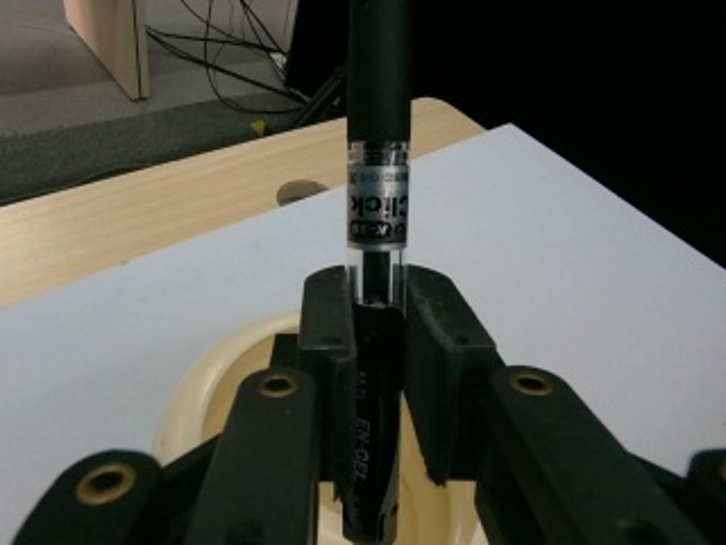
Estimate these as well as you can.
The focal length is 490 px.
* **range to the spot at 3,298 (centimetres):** 26.1
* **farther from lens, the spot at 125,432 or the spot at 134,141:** spot at 134,141
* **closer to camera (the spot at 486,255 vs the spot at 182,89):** spot at 486,255
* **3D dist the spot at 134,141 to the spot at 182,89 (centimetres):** 34.8
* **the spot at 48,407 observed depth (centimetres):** 21.1
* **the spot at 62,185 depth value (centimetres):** 124.0
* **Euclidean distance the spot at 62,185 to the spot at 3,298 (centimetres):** 116.8
